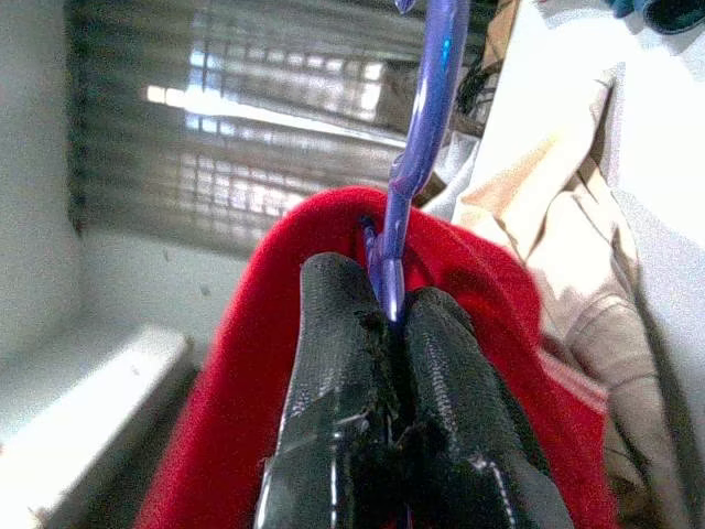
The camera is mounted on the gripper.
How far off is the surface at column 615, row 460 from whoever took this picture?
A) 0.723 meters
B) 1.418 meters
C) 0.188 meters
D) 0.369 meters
C) 0.188 meters
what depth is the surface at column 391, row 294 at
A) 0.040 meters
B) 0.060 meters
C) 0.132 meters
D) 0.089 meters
D) 0.089 meters
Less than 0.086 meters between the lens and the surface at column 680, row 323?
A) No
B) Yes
A) No
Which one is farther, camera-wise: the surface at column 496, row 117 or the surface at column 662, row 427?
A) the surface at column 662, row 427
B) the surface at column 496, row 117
B) the surface at column 496, row 117
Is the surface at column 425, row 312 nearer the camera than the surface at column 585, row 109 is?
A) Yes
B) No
A) Yes
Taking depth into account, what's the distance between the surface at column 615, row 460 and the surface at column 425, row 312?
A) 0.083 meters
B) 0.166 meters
B) 0.166 meters
